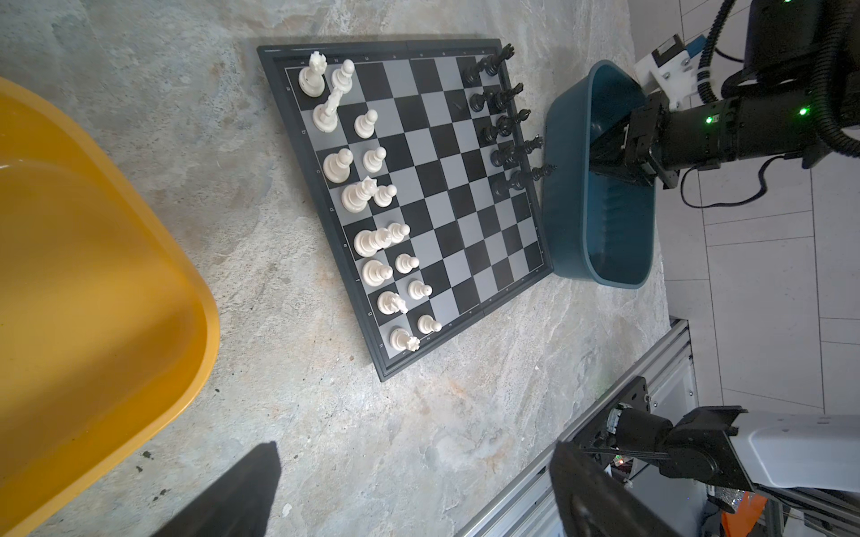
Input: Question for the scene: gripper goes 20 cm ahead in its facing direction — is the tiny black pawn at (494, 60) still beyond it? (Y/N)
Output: Y
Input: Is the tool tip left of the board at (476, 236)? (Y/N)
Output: Y
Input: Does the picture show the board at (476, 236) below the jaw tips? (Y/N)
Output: N
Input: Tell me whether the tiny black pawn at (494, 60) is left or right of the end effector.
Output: right
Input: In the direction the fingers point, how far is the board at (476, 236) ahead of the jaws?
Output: 236 mm
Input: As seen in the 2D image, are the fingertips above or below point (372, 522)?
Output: above
